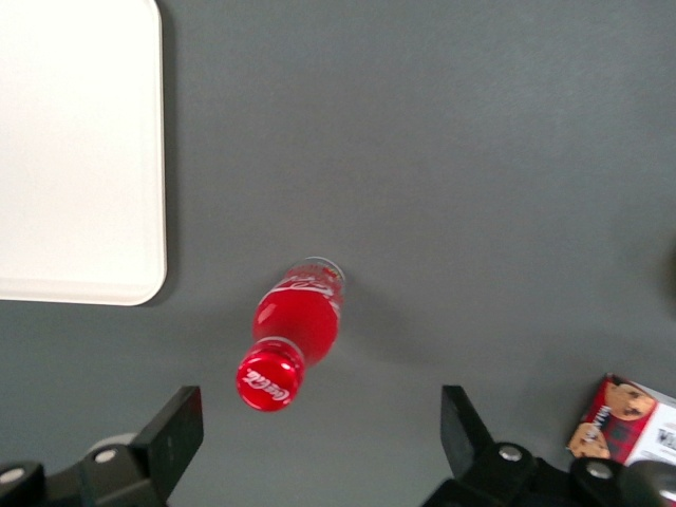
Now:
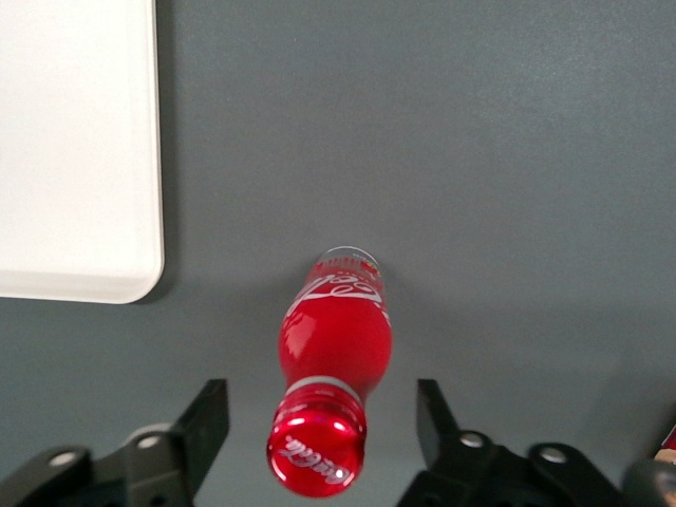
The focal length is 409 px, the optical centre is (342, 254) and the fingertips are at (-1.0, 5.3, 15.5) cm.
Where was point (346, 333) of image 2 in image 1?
[297, 316]
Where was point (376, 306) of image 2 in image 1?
[325, 298]
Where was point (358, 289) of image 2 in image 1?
[312, 285]
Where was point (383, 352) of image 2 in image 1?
[329, 332]
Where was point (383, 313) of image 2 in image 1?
[331, 303]
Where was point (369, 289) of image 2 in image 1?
[322, 286]
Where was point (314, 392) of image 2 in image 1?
[268, 344]
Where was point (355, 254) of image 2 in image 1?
[320, 262]
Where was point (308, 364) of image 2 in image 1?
[268, 330]
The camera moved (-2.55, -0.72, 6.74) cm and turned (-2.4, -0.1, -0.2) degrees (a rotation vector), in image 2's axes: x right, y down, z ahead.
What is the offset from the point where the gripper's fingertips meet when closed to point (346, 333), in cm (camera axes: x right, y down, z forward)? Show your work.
In image 1: (297, 316)
Lens distortion: small
Corrected for the turn = (297, 316) rotated by (2.4, 0.1, 0.2) degrees = (298, 298)
Shift in x = 298 - 346 = -48 px
Pixels from centre = 298 - 342 = -44 px
Depth = (focal length * move right - pixels from centre * move ahead) / shift = (409 * (-2.55) - (-44) * 6.74) / (-48) = (-1042.95 - (-296.56)) / (-48) = -746.39 / (-48) = 15.5 cm
Right of the camera = (x - centre x) * depth / focal length = (346 - 342) * 15.5 / 409 = 0.2 cm
Down from the camera = (y - centre y) * depth / focal length = (333 - 254) * 15.5 / 409 = 3.0 cm
Offset = (right, down, depth) - fingertips = (0.2, 3.0, 15.5) - (-1.0, 5.3, 15.5) = (1.2, -2.3, 0.0) cm
Would closing now pinch that exact spot? no
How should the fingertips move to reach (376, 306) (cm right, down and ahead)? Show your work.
In image 1: (325, 298)
Lens distortion: small
Corrected for the turn = (325, 298) rotated by (2.4, 0.1, 0.2) degrees = (326, 281)
Shift in x = 326 - 376 = -50 px
Pixels from centre = 326 - 342 = -16 px
Depth = (focal length * move right - pixels from centre * move ahead) / shift = (409 * (-2.55) - (-16) * 6.74) / (-50) = (-1042.95 - (-107.84)) / (-50) = -935.11 / (-50) = 18.7 cm
Right of the camera = (x - centre x) * depth / focal length = (376 - 342) * 18.7 / 409 = 1.6 cm
Down from the camera = (y - centre y) * depth / focal length = (306 - 254) * 18.7 / 409 = 2.4 cm
Offset = (right, down, depth) - fingertips = (1.6, 2.4, 18.7) - (-1.0, 5.3, 15.5) = (2.6, -2.9, 3.2) cm
Would closing now pinch that exact spot? no
